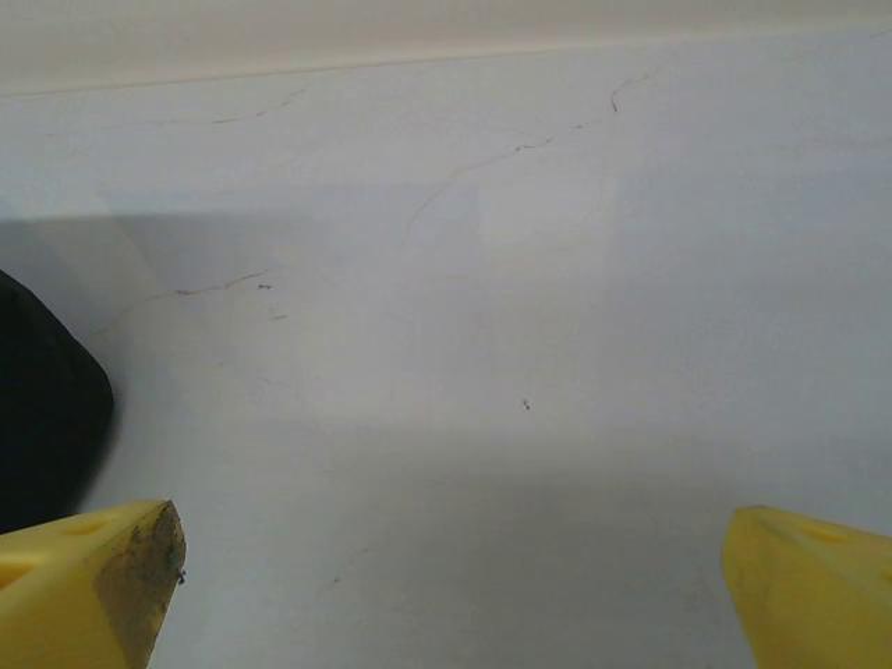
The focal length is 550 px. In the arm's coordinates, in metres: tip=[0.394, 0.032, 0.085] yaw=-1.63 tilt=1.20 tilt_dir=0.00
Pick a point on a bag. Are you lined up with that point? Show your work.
Bag: pixel (42, 404)
Going straight down, the gripper lands at: (484, 635)
Offset right in the picture ≈ -0.149 m
Offset up in the picture ≈ 0.068 m
Picture right, in the arm's axes = (cos(yaw), sin(yaw)) = (cos(-1.63), sin(-1.63)) = (-0.059, -0.998)
Picture up, in the arm's axes = (-sin(yaw), cos(yaw)) = (0.998, -0.059)
Move = offset right · picture right + offset up · picture up = -0.149 · (-0.059, -0.998) + 0.068 · (0.998, -0.059) = (0.077, 0.145) m
New position = tip + move = (0.394, 0.032) + (0.077, 0.145) = (0.471, 0.177) m
Distance to move = √(0.077² + 0.145²) = 0.164 m
Lined up (within 0.02 m)? 0.164 ≥ 0.02, so no
